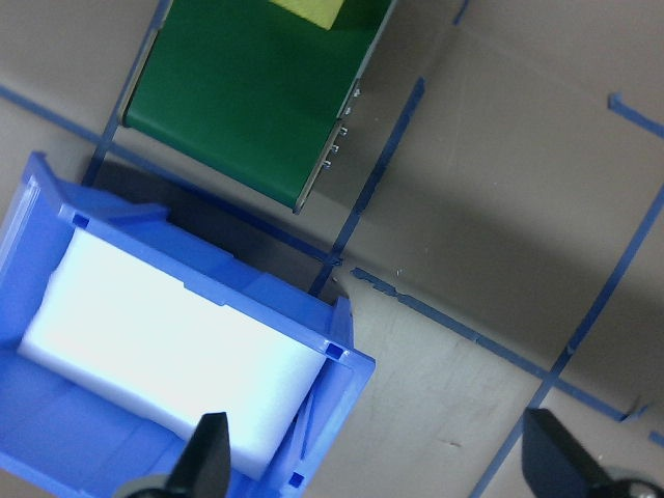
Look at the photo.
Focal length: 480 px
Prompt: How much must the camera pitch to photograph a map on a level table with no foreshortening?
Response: about 8°

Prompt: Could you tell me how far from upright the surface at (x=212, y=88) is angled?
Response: about 90°

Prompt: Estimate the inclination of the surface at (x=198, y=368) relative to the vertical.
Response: about 88°

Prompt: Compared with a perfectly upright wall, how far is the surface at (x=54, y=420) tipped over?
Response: about 3°

